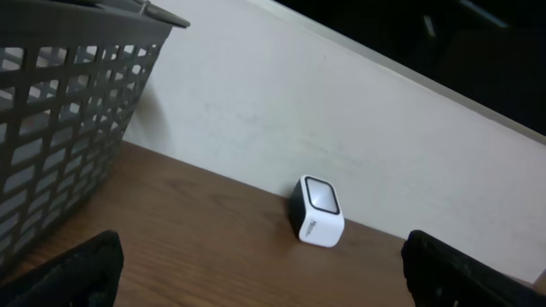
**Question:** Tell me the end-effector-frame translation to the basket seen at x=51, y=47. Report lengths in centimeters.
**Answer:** left: 11.8, up: 5.0, forward: 10.1

